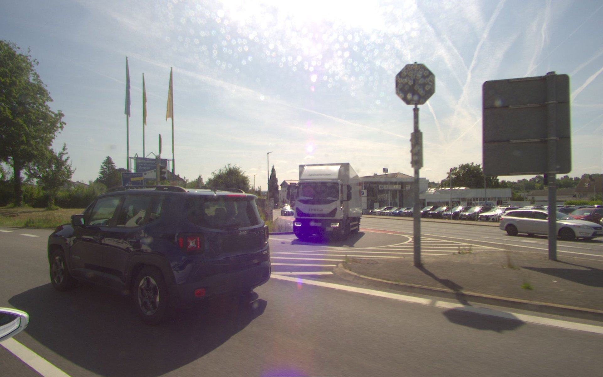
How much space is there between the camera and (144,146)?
86.3 feet

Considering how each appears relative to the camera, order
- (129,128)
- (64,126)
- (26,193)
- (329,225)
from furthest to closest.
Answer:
(26,193) → (64,126) → (129,128) → (329,225)

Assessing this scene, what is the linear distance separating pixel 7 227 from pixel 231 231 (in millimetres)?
18128

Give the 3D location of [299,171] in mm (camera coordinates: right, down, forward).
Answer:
(-123, -1101, 15473)

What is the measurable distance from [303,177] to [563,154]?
9216mm

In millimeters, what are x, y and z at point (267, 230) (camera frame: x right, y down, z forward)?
(-439, 448, 3960)

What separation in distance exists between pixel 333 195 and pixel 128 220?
35.2 ft

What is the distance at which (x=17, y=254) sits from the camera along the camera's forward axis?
812 cm

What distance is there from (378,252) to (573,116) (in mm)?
6736

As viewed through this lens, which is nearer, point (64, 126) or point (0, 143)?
point (0, 143)

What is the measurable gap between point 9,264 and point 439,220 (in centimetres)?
3571

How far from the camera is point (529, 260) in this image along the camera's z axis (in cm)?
877

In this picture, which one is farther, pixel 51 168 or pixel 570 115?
pixel 51 168

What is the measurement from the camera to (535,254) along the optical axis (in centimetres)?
1056

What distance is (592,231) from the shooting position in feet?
48.5

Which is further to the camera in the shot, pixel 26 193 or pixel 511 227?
pixel 26 193

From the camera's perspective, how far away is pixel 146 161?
23.9m

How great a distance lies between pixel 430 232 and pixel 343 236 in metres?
9.51

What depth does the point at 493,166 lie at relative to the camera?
9407 mm

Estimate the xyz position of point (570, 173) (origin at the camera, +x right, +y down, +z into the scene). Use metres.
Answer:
(7.70, -0.57, 8.85)

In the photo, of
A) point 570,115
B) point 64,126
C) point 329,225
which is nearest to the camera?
point 570,115

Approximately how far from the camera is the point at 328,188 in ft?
48.8

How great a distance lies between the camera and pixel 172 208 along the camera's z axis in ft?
12.2
